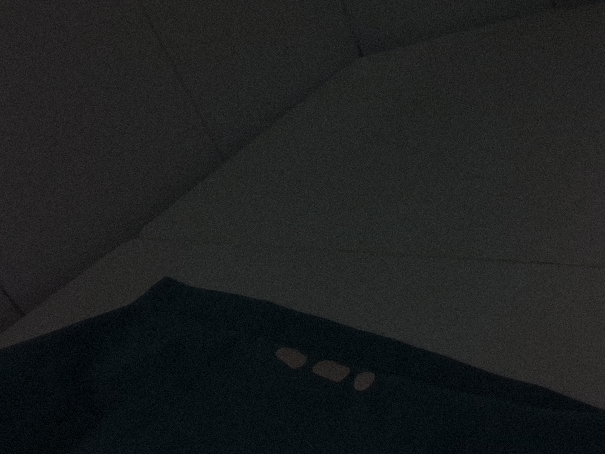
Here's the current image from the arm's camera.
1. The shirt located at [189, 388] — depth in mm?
It's about 414 millimeters away.
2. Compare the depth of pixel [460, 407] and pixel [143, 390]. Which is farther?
It would be pixel [143, 390].
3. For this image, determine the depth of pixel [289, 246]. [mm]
583 millimeters.
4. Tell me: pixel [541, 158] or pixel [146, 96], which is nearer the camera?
That's pixel [541, 158].
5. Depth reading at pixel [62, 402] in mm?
Its depth is about 459 millimeters.
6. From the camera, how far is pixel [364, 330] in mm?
Around 414 millimeters.
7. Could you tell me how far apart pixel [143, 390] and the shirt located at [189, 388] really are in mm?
Approximately 51 millimeters.
